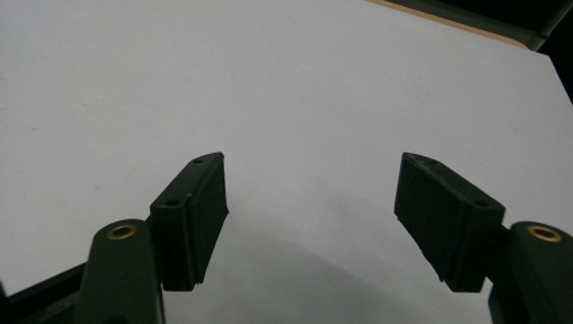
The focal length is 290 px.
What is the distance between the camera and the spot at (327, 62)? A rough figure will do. 9 in
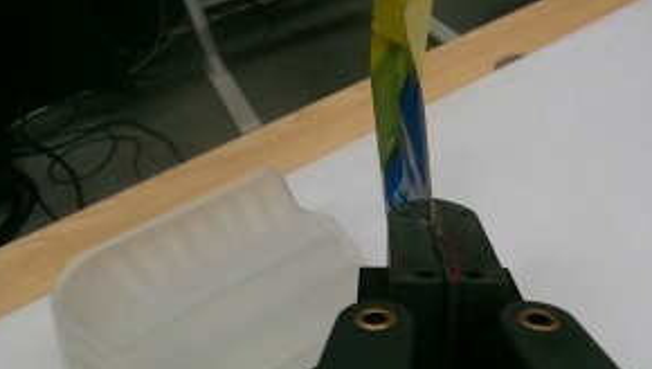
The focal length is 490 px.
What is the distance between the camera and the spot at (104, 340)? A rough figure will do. 10 in
